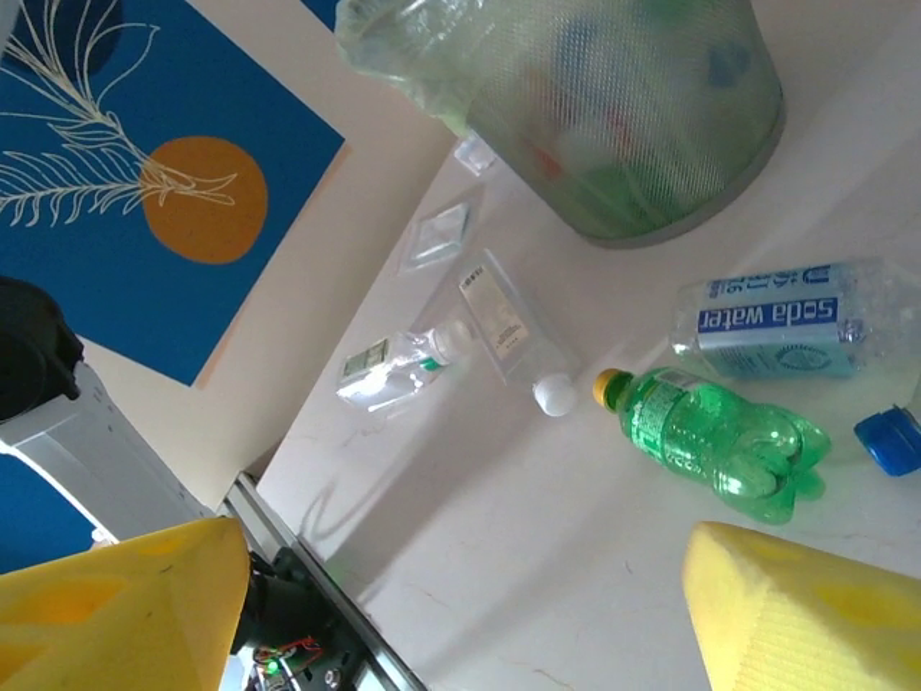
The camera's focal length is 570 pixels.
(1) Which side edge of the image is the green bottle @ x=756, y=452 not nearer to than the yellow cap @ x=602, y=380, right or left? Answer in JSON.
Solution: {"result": "left"}
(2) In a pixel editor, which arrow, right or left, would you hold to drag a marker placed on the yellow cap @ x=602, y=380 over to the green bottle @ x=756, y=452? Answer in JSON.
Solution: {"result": "right"}
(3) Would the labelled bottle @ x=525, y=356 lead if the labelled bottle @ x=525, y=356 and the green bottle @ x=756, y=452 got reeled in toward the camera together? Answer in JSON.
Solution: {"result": "no"}
